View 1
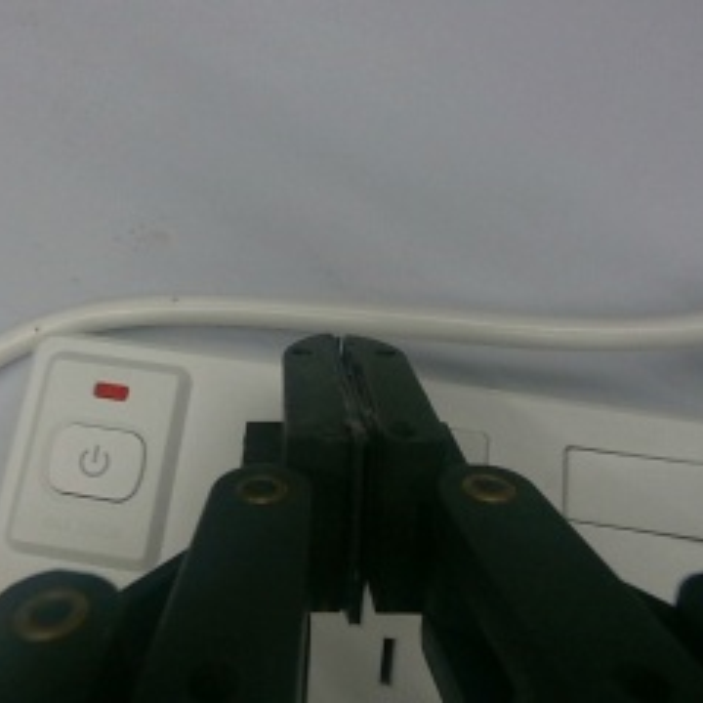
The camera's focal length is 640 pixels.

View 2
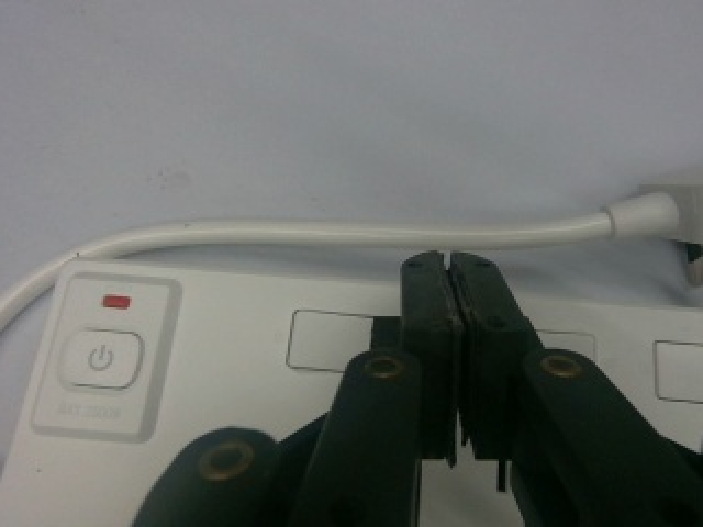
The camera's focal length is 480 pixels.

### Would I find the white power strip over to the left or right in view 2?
left

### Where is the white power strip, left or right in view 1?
right

